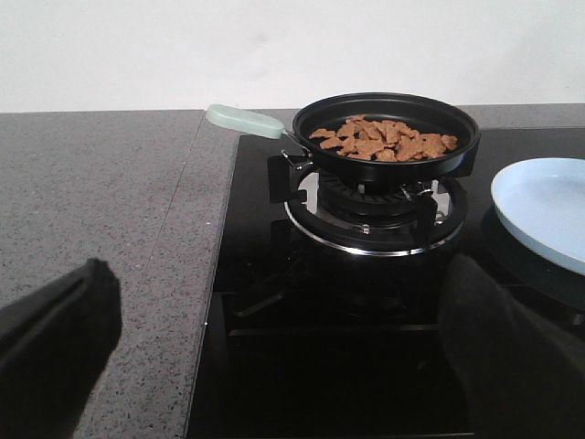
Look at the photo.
### Quick one: depth of the spot at pixel x=187, y=335?
[A] 0.566 meters
[B] 0.322 meters
[B] 0.322 meters

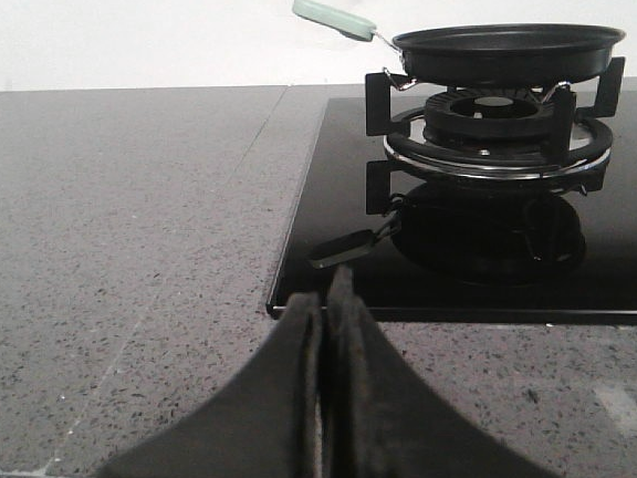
### Quick one: depth of the spot at pixel x=74, y=413?
[A] 0.457 meters
[B] 0.210 meters
[B] 0.210 meters

